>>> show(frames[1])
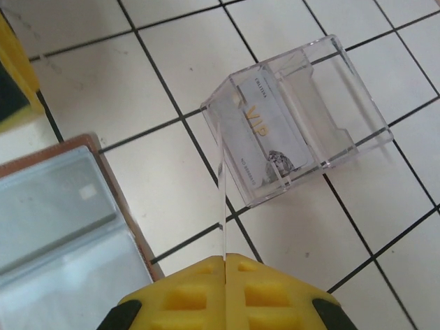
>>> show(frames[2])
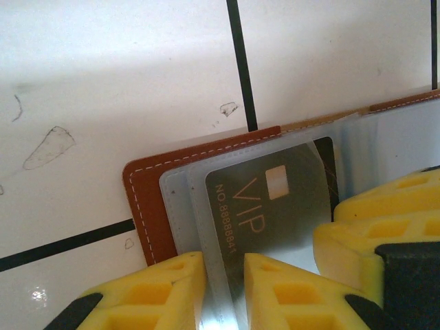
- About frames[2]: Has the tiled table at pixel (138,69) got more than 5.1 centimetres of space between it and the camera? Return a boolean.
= true
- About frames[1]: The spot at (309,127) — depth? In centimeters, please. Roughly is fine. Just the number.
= 23
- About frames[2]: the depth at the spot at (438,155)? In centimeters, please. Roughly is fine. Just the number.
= 12
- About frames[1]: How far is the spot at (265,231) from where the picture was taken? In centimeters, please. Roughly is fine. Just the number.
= 24
